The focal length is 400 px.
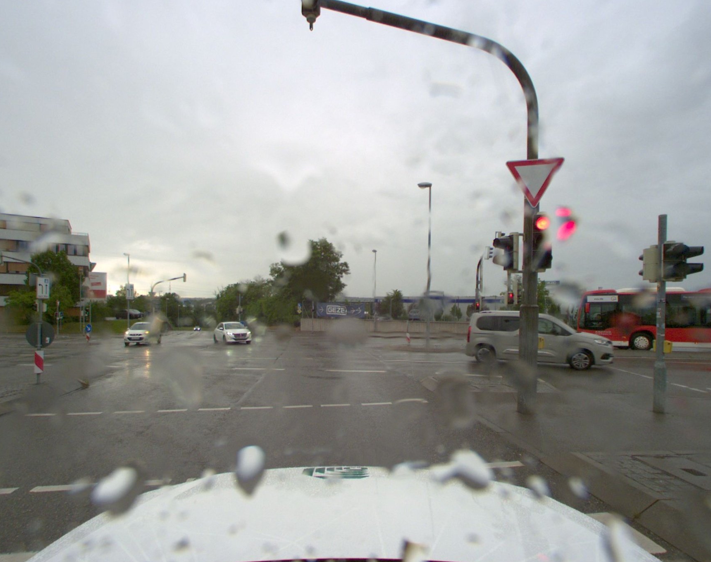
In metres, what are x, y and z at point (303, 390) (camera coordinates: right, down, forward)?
(-1.11, 2.27, 8.16)

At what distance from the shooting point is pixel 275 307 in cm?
7027

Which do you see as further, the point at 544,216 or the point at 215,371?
the point at 215,371

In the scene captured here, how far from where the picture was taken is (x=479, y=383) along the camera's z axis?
8.32 meters

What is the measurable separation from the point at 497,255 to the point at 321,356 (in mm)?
10099

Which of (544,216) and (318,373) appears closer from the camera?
(544,216)

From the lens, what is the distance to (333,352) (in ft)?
56.8

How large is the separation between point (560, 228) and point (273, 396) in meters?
5.72

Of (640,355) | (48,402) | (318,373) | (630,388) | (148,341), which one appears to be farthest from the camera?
(148,341)

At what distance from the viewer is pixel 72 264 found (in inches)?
2131

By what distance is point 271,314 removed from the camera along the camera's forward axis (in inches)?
2745

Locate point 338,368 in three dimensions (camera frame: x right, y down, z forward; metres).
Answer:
(-0.54, 2.60, 11.80)

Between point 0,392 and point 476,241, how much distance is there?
32.3 feet

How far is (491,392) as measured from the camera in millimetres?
7524

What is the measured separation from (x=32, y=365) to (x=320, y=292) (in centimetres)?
4007

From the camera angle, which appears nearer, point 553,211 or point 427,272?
point 553,211

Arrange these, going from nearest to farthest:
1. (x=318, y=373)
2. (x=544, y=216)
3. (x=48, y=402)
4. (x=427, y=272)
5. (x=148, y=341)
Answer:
(x=544, y=216)
(x=48, y=402)
(x=318, y=373)
(x=427, y=272)
(x=148, y=341)

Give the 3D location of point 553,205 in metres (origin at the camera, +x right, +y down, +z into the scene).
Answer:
(3.03, -1.13, 6.54)

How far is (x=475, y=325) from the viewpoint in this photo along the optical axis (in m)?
14.3

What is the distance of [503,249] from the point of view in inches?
266

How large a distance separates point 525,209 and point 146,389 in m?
8.35

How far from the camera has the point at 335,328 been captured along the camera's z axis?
43064 millimetres

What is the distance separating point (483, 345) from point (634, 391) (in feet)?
17.0
